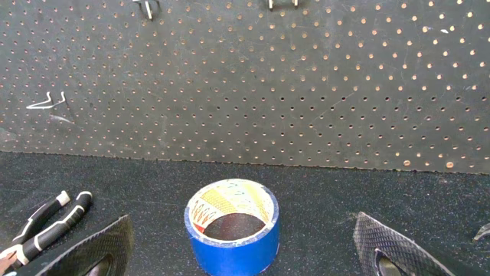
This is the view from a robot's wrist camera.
Say the move that gets the fingers lined up with the blue tape roll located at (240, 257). (in meters)
0.004 metres to the left, 0.114 metres down
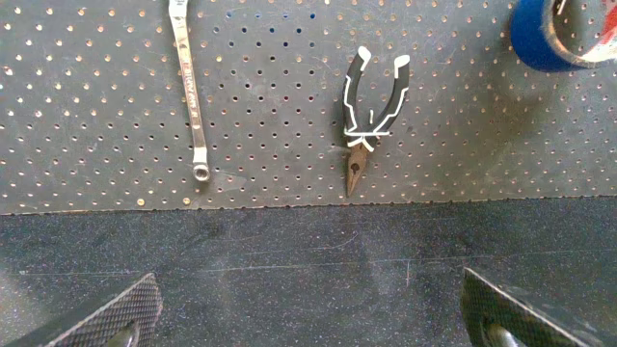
Say the move that gets the fingers lined up with the blue tape roll. (in meters)
0.209 metres to the right, 0.046 metres up
